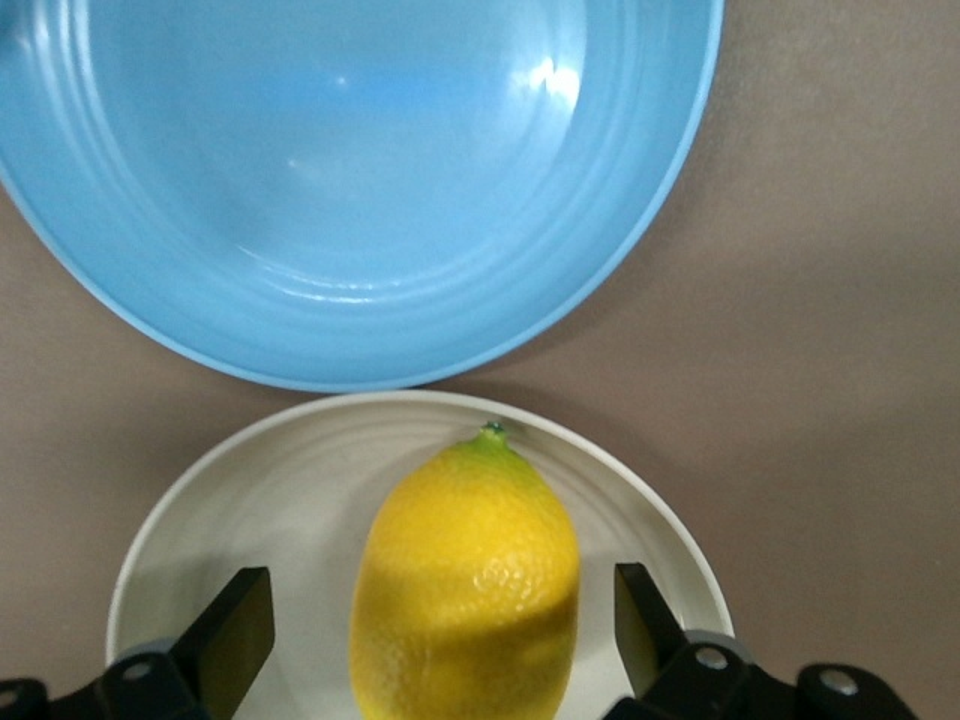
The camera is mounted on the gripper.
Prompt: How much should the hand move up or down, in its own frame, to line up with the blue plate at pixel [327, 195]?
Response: 10.7 centimetres up

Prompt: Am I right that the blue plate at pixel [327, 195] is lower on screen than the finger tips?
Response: no

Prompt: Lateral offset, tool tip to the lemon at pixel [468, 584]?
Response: 0.7 centimetres right

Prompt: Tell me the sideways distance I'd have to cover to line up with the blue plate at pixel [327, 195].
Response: 3.5 centimetres left

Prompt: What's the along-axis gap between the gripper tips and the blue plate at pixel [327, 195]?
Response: approximately 2.0 centimetres

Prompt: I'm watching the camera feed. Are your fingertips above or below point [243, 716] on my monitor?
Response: above

